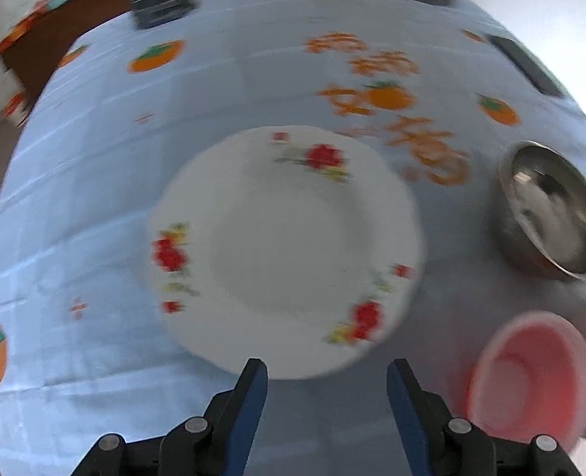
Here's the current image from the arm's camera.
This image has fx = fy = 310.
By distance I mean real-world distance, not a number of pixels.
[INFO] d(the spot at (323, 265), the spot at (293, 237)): 1 in
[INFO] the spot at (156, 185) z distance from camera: 10 in
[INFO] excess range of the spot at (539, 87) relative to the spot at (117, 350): 5 in
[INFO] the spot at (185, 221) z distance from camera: 8 in
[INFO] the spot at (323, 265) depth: 8 in
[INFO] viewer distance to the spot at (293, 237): 9 in
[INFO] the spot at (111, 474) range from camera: 2 in
